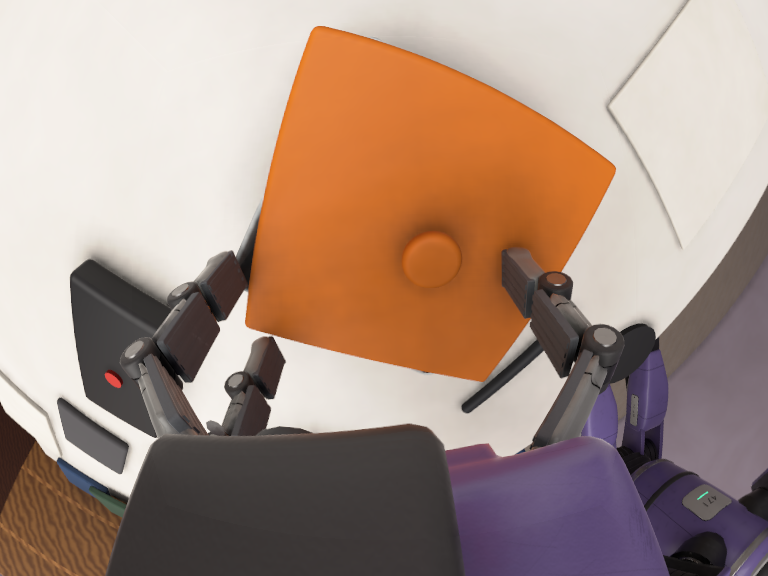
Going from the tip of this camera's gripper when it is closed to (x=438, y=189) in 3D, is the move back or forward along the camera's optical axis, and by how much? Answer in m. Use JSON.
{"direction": "back", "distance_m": 0.024}

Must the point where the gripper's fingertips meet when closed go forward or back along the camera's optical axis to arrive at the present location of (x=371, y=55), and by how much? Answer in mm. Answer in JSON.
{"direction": "back", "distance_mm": 55}

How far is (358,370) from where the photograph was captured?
0.925ft

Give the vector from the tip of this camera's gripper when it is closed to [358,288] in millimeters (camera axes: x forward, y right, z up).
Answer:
(1, -9, 2)

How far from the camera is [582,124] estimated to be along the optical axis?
0.559 feet

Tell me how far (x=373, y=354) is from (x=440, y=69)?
0.480ft

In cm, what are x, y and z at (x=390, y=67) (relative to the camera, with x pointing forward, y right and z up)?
(10.2, 0.2, 8.4)

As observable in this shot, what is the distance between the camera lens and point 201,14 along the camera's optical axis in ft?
0.41

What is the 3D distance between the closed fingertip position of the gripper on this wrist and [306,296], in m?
0.04

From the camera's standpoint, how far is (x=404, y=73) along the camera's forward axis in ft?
0.34

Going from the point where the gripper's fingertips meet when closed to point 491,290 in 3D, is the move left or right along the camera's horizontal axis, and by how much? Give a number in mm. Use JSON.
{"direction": "right", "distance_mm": 58}

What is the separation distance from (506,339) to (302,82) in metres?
0.17

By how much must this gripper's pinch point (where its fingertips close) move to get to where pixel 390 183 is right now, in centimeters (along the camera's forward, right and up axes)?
(-2.6, 0.6, 4.5)

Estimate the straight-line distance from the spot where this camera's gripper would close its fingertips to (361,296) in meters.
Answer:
0.009

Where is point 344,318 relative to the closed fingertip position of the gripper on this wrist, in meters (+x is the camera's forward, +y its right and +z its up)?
(0.010, -0.017, -0.014)

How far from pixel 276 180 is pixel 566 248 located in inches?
5.63

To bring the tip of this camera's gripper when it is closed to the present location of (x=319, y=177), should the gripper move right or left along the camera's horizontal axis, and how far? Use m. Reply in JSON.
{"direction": "left", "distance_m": 0.023}

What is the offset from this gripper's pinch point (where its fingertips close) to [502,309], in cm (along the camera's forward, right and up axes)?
(1.1, 6.7, -1.0)

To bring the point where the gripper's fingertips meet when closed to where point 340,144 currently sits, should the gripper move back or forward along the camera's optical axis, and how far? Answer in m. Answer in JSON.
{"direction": "back", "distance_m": 0.036}

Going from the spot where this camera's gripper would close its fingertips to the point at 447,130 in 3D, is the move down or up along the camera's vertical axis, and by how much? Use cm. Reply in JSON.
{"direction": "up", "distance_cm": 6.5}
